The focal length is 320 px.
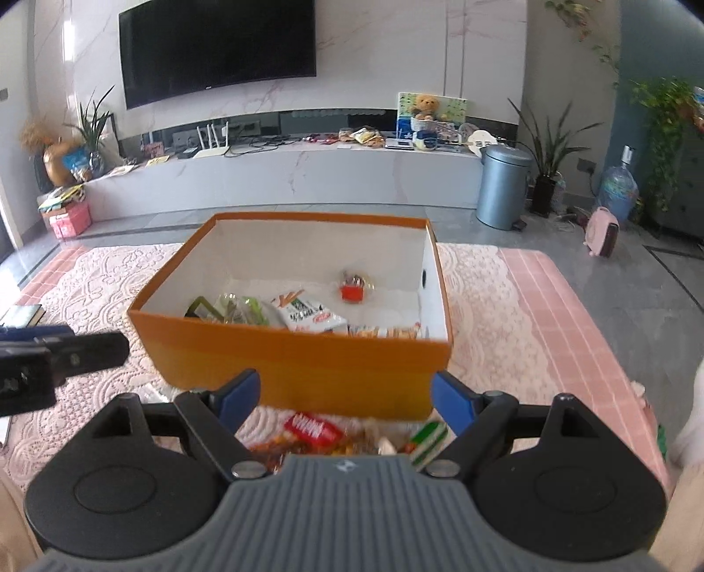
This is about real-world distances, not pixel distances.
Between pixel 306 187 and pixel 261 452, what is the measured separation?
63.09 inches

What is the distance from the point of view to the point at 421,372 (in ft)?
0.843

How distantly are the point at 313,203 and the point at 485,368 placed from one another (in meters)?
1.544

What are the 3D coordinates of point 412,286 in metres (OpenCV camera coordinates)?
(0.091, -0.014, 0.459)

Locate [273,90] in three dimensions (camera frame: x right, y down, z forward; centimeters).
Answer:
(-41.0, -115.8, 156.8)

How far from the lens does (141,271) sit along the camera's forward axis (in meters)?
0.527

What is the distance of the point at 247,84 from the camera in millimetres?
1533

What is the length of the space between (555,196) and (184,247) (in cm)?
203.1

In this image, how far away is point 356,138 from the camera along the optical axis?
1652 mm

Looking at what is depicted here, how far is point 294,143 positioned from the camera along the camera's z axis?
1.685m

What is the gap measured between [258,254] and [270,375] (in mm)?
224

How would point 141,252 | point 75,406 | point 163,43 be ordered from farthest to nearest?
point 163,43, point 141,252, point 75,406

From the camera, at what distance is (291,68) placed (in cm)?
140.8

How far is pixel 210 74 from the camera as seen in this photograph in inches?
55.32

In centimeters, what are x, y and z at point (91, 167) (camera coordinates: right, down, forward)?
(-171.7, -86.7, 159.7)

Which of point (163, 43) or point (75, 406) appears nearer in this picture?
point (75, 406)

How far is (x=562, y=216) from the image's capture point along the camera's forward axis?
65.90 inches

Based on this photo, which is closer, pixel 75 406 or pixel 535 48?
pixel 75 406

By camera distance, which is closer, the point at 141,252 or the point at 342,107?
the point at 141,252

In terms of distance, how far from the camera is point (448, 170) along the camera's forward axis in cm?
157.6

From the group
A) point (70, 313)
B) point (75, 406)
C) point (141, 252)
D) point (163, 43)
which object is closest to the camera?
point (75, 406)

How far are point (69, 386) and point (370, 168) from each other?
158.9 centimetres

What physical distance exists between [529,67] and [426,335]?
6.569ft
